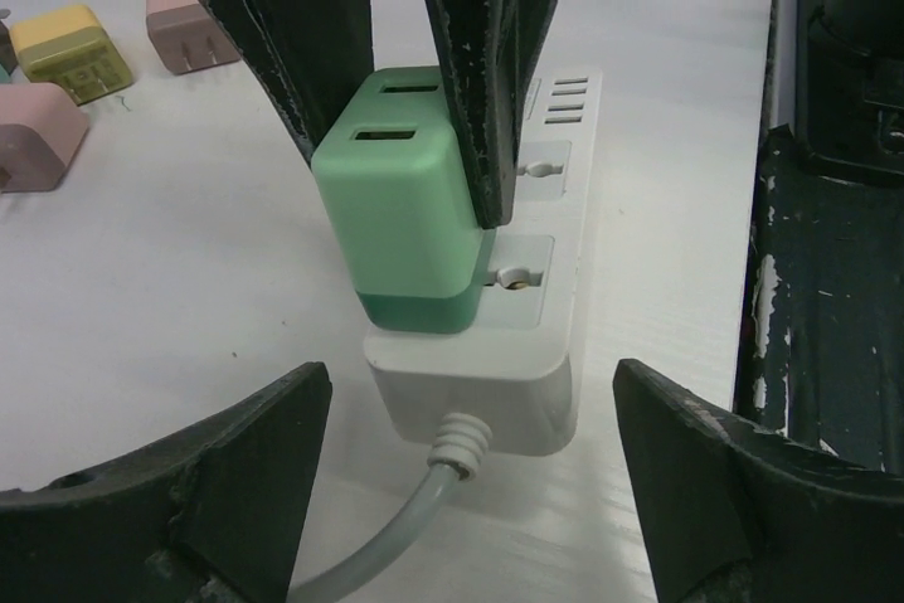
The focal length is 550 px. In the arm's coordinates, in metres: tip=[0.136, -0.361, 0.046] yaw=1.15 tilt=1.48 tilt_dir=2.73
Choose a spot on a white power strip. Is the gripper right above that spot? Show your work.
White power strip: pixel (499, 371)
Spot straight below the gripper: (472, 371)
Error right in the picture ~ 0.007 m
Error up in the picture ~ -0.016 m
Picture right, in the arm's axes = (cos(yaw), sin(yaw)) = (cos(1.15), sin(1.15)) = (0.408, 0.913)
Picture up, in the arm's axes = (-sin(yaw), cos(yaw)) = (-0.913, 0.408)
Move = error right * picture right + error up * picture up = 0.007 * (0.408, 0.913) + (-0.016) * (-0.913, 0.408) = (0.017, 0.000) m
New position = tip + move = (0.136, -0.361) + (0.017, 0.000) = (0.153, -0.361) m
Length of the move = sqrt(0.017**2 + 0.000**2) = 0.017 m
Lined up (within 0.02 m)? 0.017 < 0.02, so yes
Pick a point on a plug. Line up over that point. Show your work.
Plug: pixel (13, 132)
Spot straight below the gripper: (472, 371)
Error right in the picture ~ -0.193 m
Error up in the picture ~ 0.118 m
Picture right, in the arm's axes = (cos(yaw), sin(yaw)) = (cos(1.15), sin(1.15)) = (0.408, 0.913)
Picture up, in the arm's axes = (-sin(yaw), cos(yaw)) = (-0.913, 0.408)
Move = error right * picture right + error up * picture up = -0.193 * (0.408, 0.913) + 0.118 * (-0.913, 0.408) = (-0.186, -0.128) m
New position = tip + move = (0.136, -0.361) + (-0.186, -0.128) = (-0.050, -0.489) m
Length of the move = sqrt((-0.186)**2 + (-0.128)**2) = 0.226 m
Lined up before the move (within 0.02 m)? 0.226 >= 0.02, so no
